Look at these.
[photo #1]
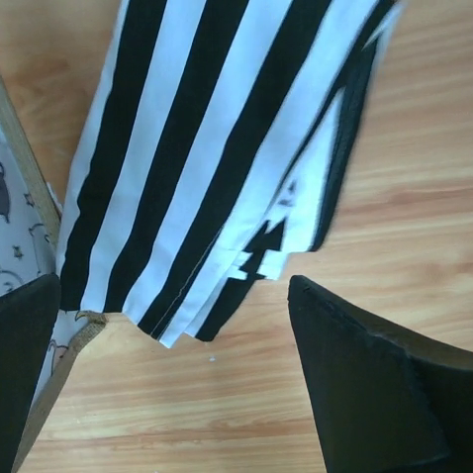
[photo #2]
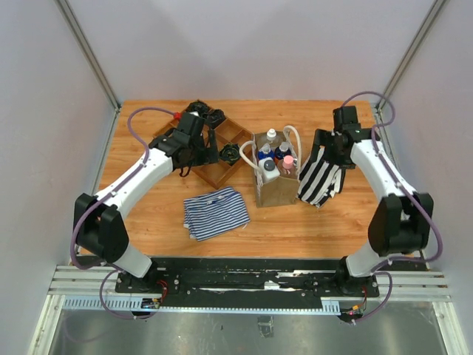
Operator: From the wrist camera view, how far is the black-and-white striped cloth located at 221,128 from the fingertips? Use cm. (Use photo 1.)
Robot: Around 11.6cm
